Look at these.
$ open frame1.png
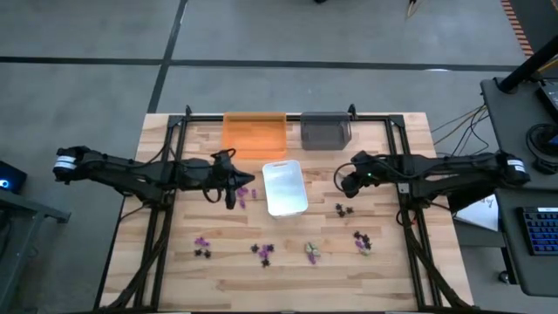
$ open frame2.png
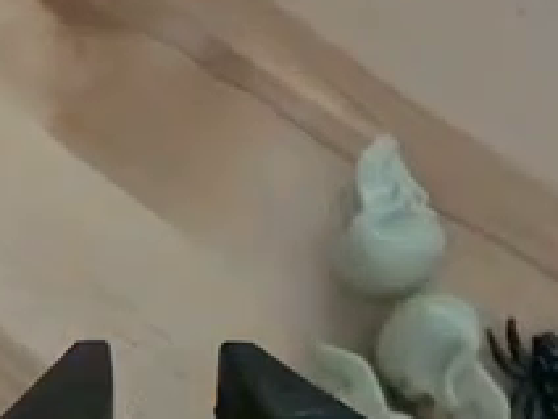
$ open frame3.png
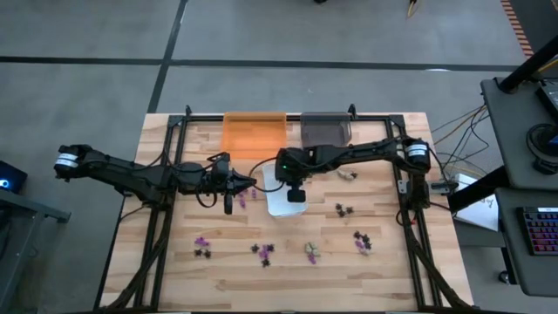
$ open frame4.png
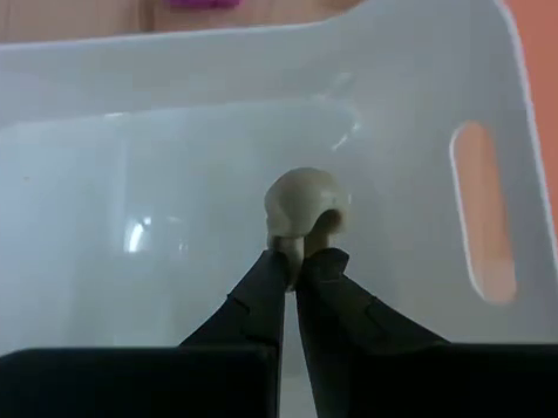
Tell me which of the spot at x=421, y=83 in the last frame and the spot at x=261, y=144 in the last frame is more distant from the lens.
The spot at x=261, y=144 in the last frame
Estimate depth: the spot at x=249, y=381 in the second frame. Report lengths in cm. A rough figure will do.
About 9 centimeters
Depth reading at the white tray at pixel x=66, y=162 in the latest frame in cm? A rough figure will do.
About 15 centimeters
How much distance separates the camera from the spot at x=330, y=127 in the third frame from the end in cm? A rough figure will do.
About 21 centimeters
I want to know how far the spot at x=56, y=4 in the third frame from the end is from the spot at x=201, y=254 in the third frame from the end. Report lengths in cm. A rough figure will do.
About 8 centimeters
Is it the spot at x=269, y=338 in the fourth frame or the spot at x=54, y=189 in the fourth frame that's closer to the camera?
The spot at x=269, y=338 in the fourth frame
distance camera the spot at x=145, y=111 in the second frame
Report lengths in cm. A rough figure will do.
About 21 centimeters
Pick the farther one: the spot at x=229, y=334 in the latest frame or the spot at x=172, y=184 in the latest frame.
The spot at x=172, y=184 in the latest frame
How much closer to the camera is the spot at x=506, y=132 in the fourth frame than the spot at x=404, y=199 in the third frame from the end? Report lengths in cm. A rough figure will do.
7 centimeters
